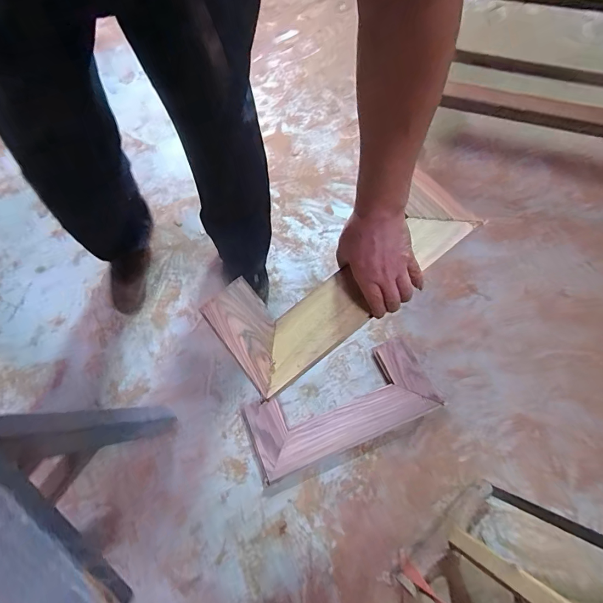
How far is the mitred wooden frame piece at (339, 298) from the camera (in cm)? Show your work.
Opposite edges: (233, 356), (452, 197)
Actual size ≈ 38.5 cm
Size in the image = √((452 − 233)² + (356 − 197)²) = 271 px
Focal length ≈ 360 px
Distance = focal length × actual size ÷ size in the image = 360 × 38.5 ÷ 271 = 51.1 cm
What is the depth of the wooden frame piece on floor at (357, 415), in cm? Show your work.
Opposite edges: (253, 447), (423, 372)
Actual size ≈ 40.5 cm
Size in the image = √((423 − 253)² + (447 − 372)²) = 186 px
Distance = focal length × actual size ÷ size in the image = 360 × 40.5 ÷ 186 = 78.4 cm
